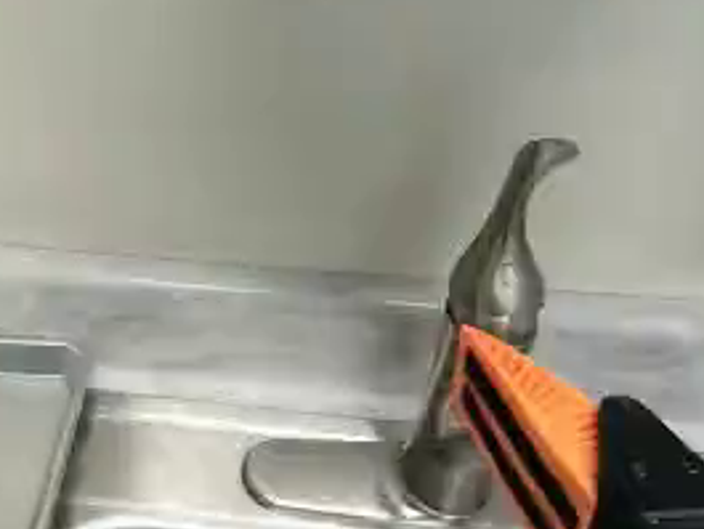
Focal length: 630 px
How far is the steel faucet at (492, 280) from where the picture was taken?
Approximately 354mm

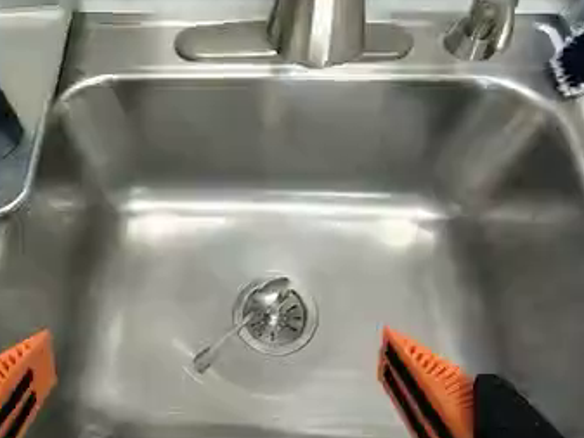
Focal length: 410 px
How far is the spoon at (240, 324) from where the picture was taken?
Approximately 545mm

